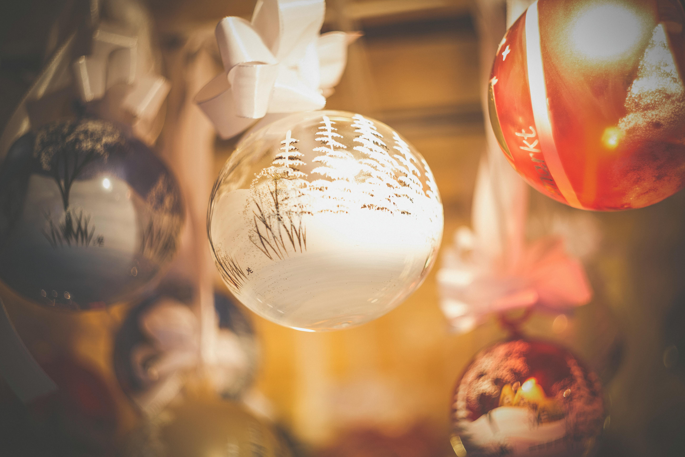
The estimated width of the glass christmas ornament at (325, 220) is 8 cm.
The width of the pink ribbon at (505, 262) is 7 cm.
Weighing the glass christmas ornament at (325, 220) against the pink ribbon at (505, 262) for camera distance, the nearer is the glass christmas ornament.
